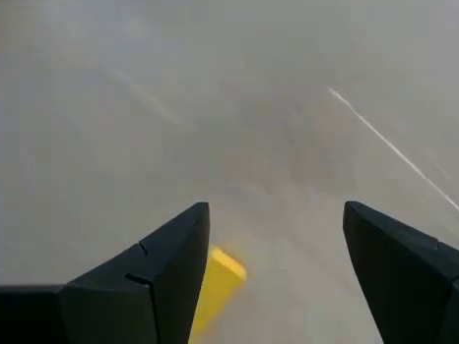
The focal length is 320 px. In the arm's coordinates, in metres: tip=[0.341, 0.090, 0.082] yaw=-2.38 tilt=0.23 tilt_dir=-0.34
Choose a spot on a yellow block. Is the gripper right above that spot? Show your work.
Yellow block: pixel (224, 275)
Going straight down, the gripper lands at: (286, 171)
Gap right in the image ≈ -0.036 m
Gap up in the image ≈ -0.062 m
Image right, in the arm's axes = (cos(yaw), sin(yaw)) = (cos(-2.38), sin(-2.38)) = (-0.724, -0.690)
Image up, in the arm's axes = (-sin(yaw), cos(yaw)) = (0.690, -0.724)
Move = gap right · image right + gap up · image up = -0.036 · (-0.724, -0.690) + (-0.062) · (0.690, -0.724) = (-0.017, 0.070) m
New position = tip + move = (0.341, 0.090) + (-0.017, 0.070) = (0.324, 0.160) m
Distance to move = √((-0.017)² + 0.070²) = 0.072 m
Lined up (within 0.02 m)? 0.072 ≥ 0.02, so no
